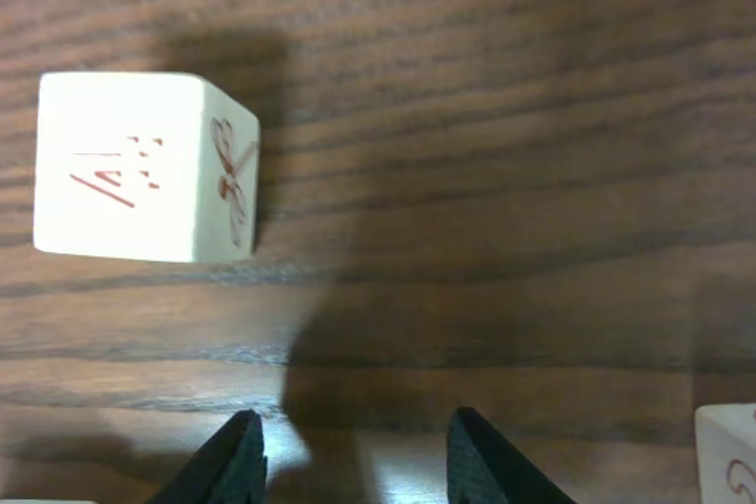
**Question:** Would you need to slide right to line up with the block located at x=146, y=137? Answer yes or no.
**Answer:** No.

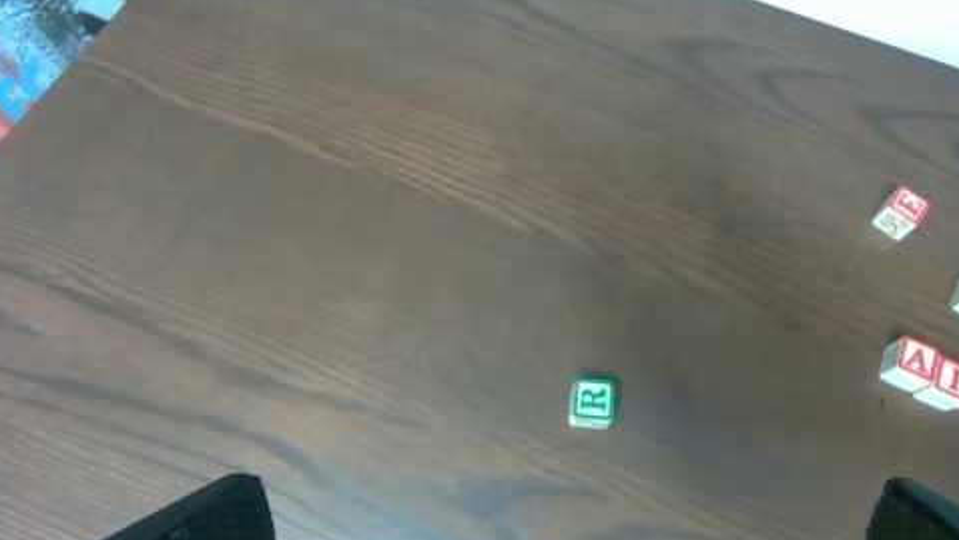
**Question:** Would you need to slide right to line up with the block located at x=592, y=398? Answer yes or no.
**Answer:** Yes.

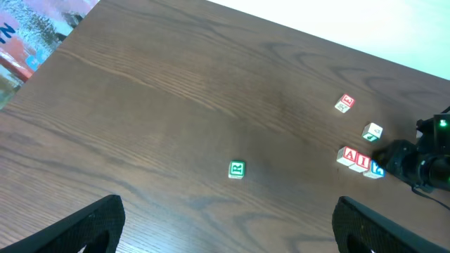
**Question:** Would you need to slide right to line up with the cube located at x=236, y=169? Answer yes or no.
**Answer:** Yes.

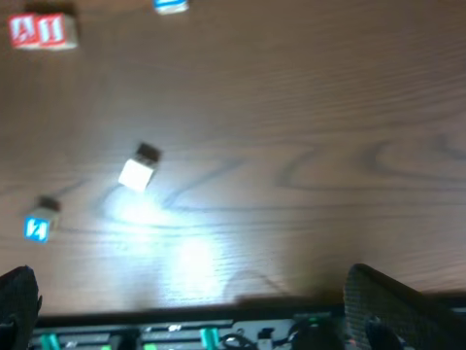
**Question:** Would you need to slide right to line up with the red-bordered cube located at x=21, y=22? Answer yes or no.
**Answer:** No.

